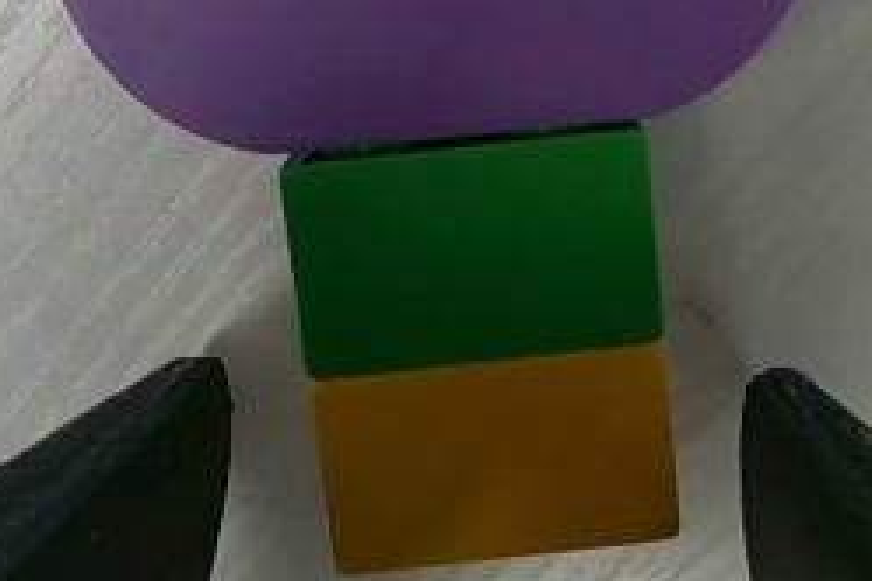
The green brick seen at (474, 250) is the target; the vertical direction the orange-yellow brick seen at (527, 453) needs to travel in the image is up.
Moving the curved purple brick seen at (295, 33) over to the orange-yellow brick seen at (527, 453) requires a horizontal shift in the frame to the right.
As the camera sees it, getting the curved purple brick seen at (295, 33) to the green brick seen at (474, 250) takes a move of 14mm right, 17mm down and 6mm forward.
